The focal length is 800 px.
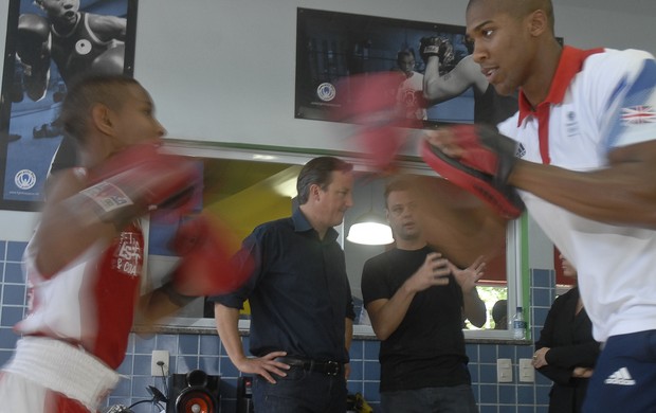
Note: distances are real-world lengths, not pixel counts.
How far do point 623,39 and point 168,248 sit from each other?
15.7 feet

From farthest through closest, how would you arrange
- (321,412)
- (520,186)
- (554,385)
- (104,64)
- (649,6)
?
(649,6) → (104,64) → (554,385) → (321,412) → (520,186)

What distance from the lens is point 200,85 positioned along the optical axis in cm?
522

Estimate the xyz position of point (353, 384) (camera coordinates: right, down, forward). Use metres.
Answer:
(0.16, 1.11, 4.97)

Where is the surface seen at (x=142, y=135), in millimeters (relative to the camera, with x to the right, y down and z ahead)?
(-481, -185, 2068)

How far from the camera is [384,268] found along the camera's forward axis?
13.0 ft

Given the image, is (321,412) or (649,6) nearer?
(321,412)

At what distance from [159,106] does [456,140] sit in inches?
144

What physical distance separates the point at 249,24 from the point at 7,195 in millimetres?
1900

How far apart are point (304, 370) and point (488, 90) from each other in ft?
9.58

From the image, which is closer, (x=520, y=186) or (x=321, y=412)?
(x=520, y=186)

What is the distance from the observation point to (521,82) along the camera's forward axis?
6.82 feet

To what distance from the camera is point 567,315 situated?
14.1ft

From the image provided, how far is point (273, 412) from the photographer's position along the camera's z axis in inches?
134

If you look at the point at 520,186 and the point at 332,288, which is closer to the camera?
the point at 520,186

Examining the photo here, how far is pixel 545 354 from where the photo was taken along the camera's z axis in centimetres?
420

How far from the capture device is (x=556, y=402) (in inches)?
164

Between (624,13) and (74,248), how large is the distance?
5528 millimetres

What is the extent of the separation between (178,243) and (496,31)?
3.51 feet

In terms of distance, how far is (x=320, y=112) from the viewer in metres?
5.31

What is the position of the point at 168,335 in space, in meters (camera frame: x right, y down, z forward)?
(-0.96, 0.77, 4.80)

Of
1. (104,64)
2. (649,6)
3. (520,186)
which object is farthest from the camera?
(649,6)

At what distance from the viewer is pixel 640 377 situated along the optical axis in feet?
5.18
